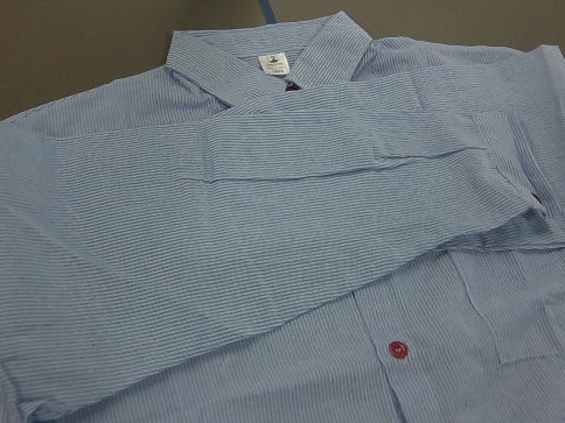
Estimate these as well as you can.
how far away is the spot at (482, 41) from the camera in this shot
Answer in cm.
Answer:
It's 55.3 cm away.
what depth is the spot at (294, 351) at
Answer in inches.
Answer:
I'd estimate 14.4 in.
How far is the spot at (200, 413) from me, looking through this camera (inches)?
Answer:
13.3 in, roughly.
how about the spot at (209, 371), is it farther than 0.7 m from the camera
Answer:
No
